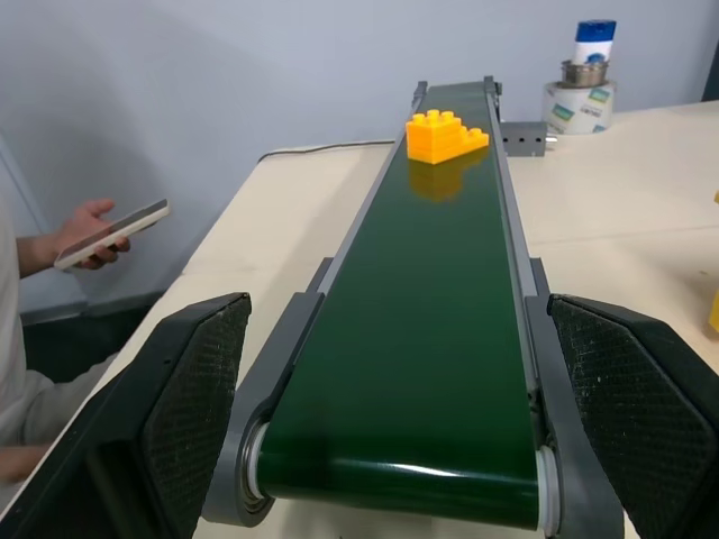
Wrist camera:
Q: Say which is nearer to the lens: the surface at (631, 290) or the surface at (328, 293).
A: The surface at (328, 293).
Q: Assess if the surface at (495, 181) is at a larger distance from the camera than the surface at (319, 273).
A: Yep.
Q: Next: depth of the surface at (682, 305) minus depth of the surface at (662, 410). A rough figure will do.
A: Roughly 8 inches.
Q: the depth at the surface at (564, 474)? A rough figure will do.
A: Roughly 4 inches.
